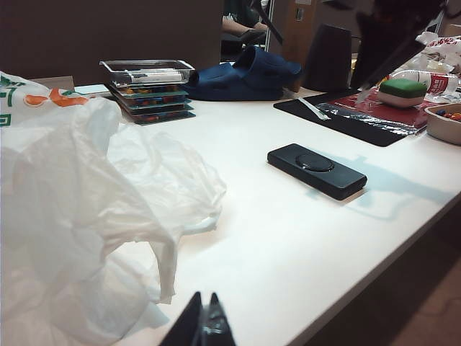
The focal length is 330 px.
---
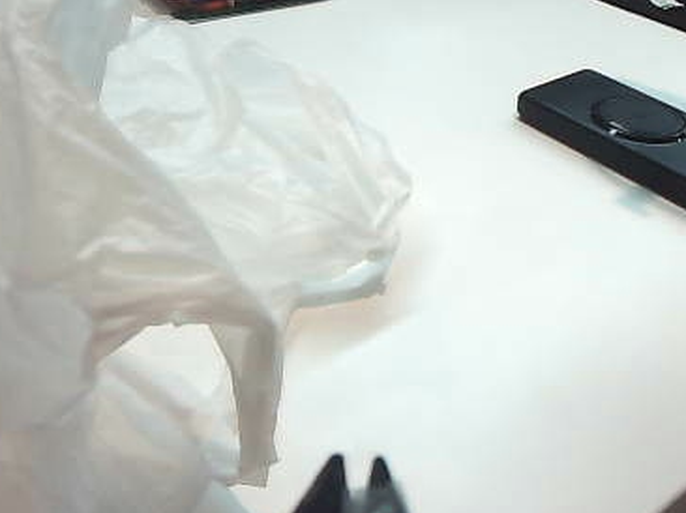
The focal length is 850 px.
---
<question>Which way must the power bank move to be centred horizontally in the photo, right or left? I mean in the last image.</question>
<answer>left</answer>
